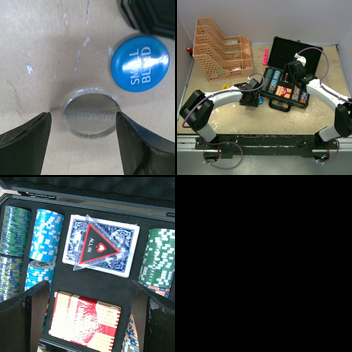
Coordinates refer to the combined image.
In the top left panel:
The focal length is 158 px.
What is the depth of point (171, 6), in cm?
7.1
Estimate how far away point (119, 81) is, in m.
0.140
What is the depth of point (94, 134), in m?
0.176
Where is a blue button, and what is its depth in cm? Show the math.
Position in the image: (140, 63)
Edge pixels: (110, 64), (169, 64)
Size in pixels = 169 - 110 = 59 px
Real size ~ 5.0 cm
Depth = focal length * real size / size in pixels = 158 * 5.0 / 59 = 13.4 cm
